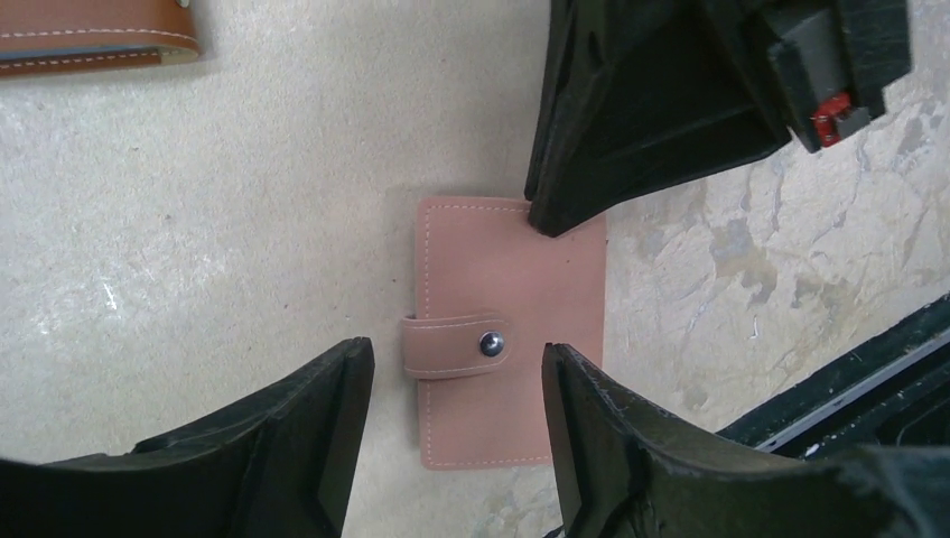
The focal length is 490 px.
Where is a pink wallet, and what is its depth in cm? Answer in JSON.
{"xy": [509, 283], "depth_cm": 18.4}
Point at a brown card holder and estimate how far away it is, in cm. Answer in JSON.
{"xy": [64, 36], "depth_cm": 13.4}
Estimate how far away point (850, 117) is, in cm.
11.2
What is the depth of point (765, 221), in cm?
23.5
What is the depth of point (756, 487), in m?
0.04
